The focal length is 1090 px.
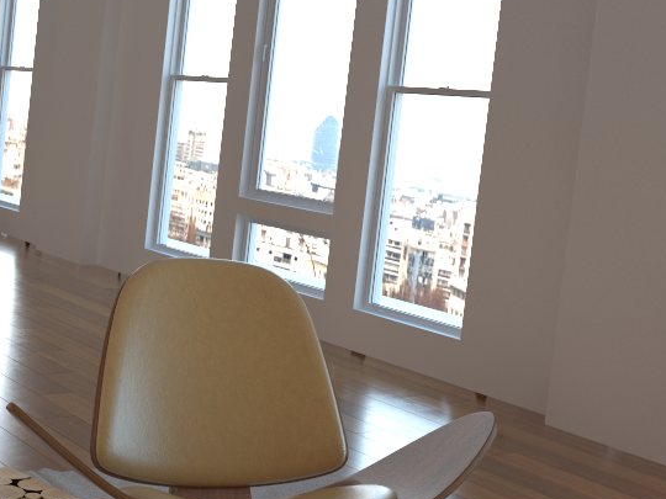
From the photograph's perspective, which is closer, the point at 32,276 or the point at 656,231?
the point at 656,231

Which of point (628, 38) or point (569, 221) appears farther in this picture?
point (569, 221)

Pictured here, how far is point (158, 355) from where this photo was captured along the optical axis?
94.0 inches

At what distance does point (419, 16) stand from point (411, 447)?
135 inches

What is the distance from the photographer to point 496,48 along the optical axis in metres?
4.83

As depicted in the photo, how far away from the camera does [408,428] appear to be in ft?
13.6

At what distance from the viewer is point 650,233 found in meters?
4.08

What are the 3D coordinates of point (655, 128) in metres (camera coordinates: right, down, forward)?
(1.20, -0.45, 4.07)

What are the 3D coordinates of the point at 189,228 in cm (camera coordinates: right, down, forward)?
(-90, -13, 682)

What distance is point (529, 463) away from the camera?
384cm

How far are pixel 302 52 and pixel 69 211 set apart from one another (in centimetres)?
246

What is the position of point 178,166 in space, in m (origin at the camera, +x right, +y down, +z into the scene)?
(-0.99, -0.53, 6.94)

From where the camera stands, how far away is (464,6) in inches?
202

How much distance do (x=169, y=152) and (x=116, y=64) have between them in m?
0.86

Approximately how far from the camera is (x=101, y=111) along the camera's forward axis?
7.40 metres

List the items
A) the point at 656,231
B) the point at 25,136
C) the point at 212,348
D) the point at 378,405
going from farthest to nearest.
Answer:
the point at 25,136, the point at 378,405, the point at 656,231, the point at 212,348

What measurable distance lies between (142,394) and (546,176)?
270cm

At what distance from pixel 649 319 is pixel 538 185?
828mm

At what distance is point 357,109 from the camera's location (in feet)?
18.1

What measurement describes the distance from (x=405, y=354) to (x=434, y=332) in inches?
8.7

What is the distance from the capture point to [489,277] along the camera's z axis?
4.84 meters

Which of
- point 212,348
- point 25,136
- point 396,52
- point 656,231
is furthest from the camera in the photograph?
point 25,136
